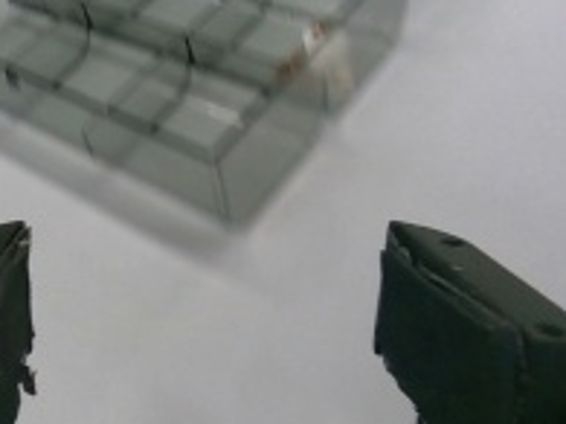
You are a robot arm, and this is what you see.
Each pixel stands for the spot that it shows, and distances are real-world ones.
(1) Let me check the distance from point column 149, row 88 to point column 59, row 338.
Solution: That's roughly 115 millimeters.
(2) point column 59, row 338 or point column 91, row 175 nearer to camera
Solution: Point column 59, row 338 is in front.
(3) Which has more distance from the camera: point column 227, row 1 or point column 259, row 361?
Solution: The farther one is point column 227, row 1.
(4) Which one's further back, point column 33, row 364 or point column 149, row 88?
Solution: The more distant is point column 149, row 88.
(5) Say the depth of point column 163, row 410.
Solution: It's about 181 millimeters away.
